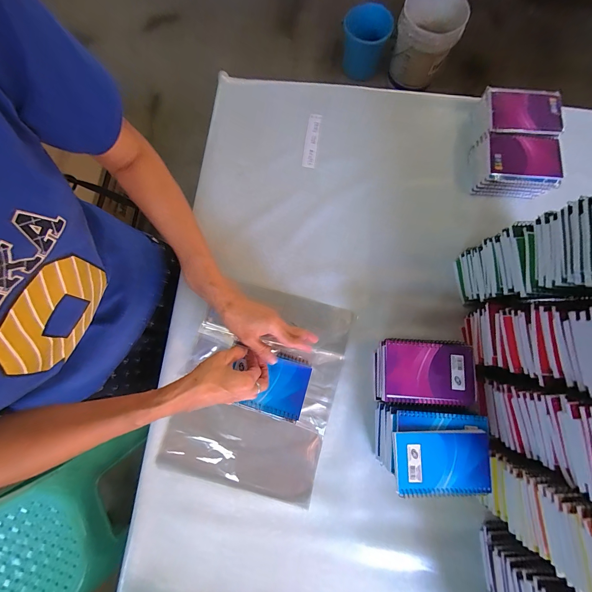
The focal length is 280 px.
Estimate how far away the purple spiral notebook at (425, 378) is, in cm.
42.2
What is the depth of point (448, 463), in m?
0.39
